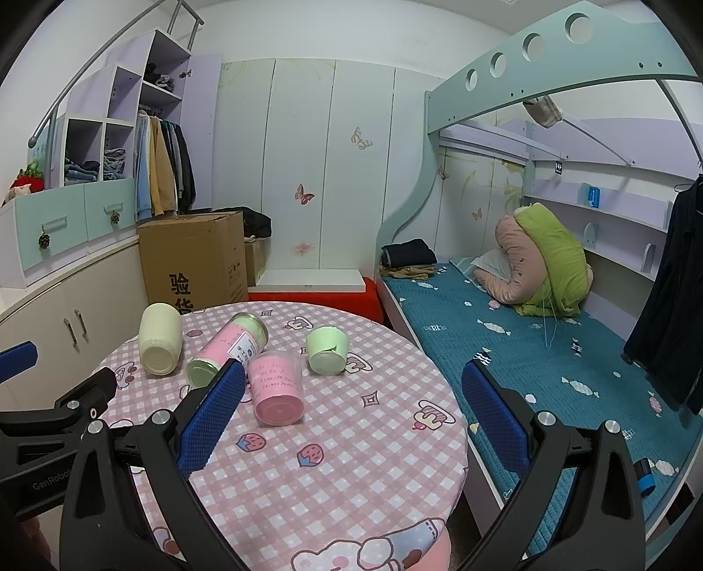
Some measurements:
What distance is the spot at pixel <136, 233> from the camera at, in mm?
The spot at pixel <136, 233> sits about 1020 mm away.
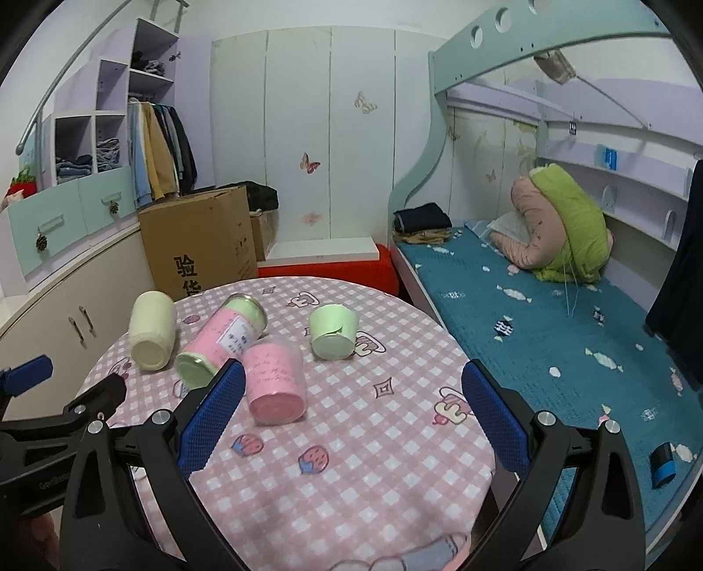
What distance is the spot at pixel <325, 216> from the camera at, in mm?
The spot at pixel <325, 216> sits about 1681 mm away.
